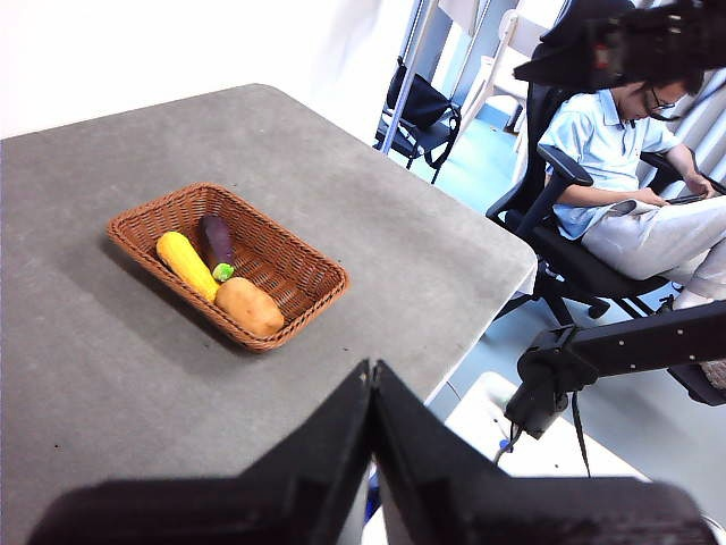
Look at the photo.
Input: will need to grip the potato @ [251, 307], how wide is it
1) 78 millimetres
2) 118 millimetres
3) 51 millimetres
Output: 3
Input: distance from the potato @ [251, 307] to the basket @ [303, 281]?
1) 305 millimetres
2) 197 millimetres
3) 82 millimetres
4) 127 millimetres
Output: 4
Input: Need to know the nearer one: the eggplant @ [216, 232] or the potato @ [251, 307].
1) the eggplant
2) the potato
Output: 2
Input: Based on this photo, what's the distance between the small yellow corn cob @ [175, 249] and the eggplant @ [216, 232]?
1) 43 millimetres
2) 94 millimetres
3) 19 millimetres
4) 9 millimetres
Output: 2
